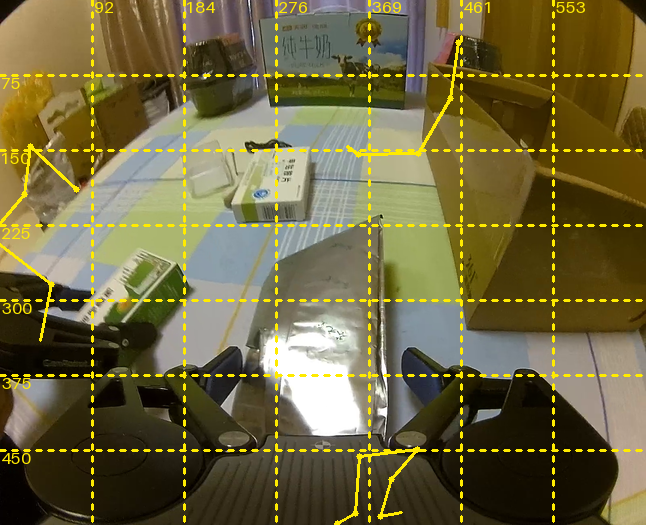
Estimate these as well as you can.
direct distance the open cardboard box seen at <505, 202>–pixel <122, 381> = 19 cm
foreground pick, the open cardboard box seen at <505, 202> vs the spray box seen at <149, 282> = the open cardboard box
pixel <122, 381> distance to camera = 7 cm
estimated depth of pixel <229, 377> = 11 cm
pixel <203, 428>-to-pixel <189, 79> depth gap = 40 cm
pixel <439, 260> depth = 25 cm
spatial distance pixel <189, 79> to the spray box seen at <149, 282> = 49 cm
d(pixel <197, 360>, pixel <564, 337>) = 28 cm
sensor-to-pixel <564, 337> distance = 18 cm
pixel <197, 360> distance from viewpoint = 20 cm
